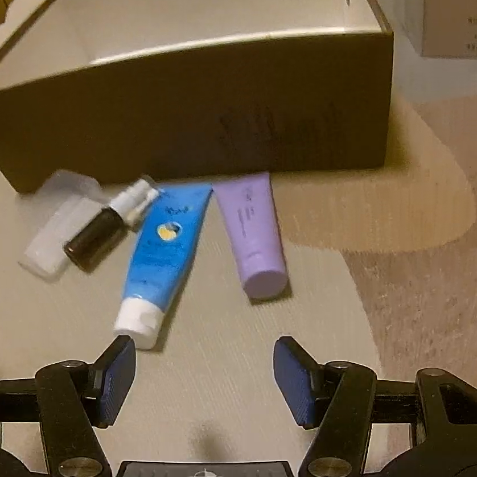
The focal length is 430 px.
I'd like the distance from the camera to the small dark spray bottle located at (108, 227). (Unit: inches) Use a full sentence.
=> In this image, the depth of the small dark spray bottle located at (108, 227) is roughly 12.5 in.
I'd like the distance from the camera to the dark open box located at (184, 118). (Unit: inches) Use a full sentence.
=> In this image, the depth of the dark open box located at (184, 118) is roughly 11.7 in.
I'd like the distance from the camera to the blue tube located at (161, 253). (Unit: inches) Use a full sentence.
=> In this image, the depth of the blue tube located at (161, 253) is roughly 11.6 in.
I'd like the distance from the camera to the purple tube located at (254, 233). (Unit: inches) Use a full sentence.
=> In this image, the depth of the purple tube located at (254, 233) is roughly 10.7 in.
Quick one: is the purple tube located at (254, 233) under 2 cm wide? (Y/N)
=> N
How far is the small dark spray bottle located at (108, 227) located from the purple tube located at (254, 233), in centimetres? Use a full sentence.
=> The vector from the small dark spray bottle located at (108, 227) to the purple tube located at (254, 233) has a length of 11.4 cm.
